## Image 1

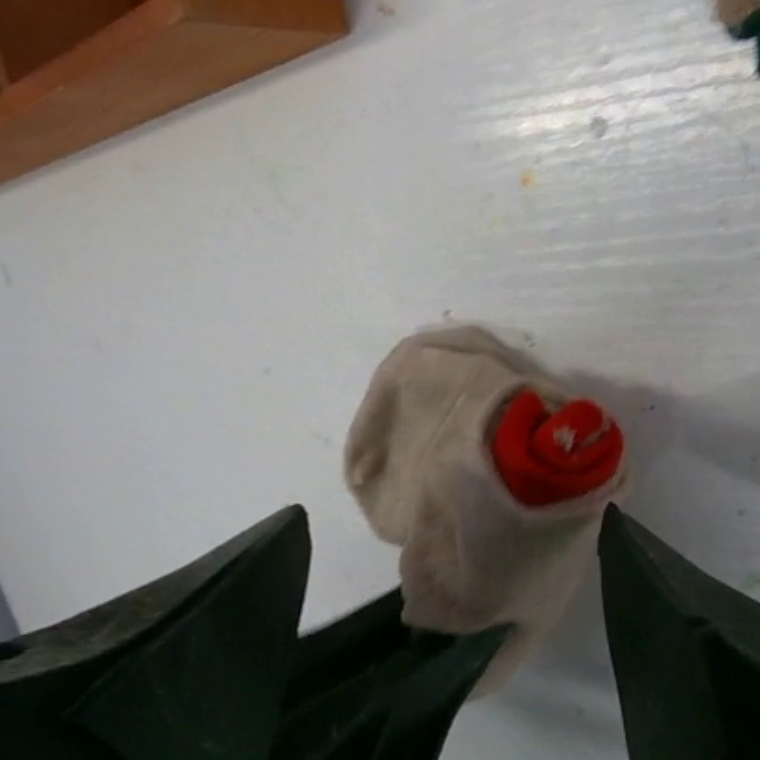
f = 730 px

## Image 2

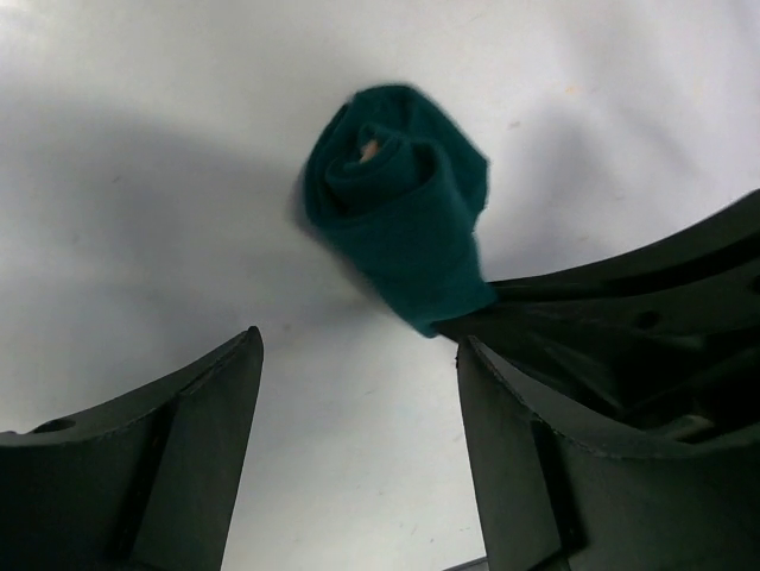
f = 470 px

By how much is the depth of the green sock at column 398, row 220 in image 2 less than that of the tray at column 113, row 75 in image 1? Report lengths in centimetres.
2.7 cm
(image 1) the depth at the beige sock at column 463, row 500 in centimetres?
16.3 cm
